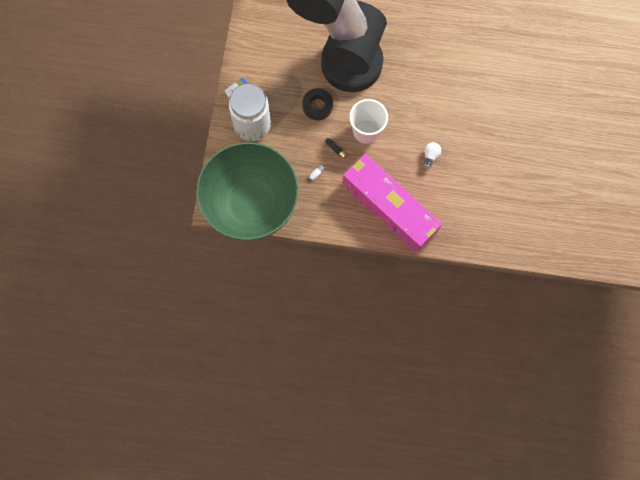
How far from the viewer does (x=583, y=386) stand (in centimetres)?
215.3

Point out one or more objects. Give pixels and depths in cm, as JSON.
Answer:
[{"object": "cup", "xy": [368, 120], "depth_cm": 165.2}, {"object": "bulb", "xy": [431, 154], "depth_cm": 161.1}]

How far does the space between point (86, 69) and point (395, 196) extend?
1.23m

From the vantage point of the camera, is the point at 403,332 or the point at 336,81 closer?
the point at 336,81

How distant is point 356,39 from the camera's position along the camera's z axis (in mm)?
1523

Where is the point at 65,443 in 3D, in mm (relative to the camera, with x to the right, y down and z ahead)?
(-663, 530, 2099)

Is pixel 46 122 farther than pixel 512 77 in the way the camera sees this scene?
Yes

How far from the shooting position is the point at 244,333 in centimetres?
217.6

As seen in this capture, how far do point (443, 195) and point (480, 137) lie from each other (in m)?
0.15

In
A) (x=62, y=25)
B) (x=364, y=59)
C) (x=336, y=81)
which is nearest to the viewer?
(x=364, y=59)

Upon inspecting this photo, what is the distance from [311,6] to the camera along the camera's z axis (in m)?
1.41

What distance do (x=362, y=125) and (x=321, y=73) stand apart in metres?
0.14

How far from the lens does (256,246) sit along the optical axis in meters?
2.23

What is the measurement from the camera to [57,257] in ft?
7.28

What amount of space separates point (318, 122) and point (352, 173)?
0.16 meters

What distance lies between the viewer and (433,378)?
2153mm

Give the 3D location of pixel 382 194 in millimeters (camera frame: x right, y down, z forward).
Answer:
(121, -88, 1554)

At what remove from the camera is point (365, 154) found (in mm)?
1574
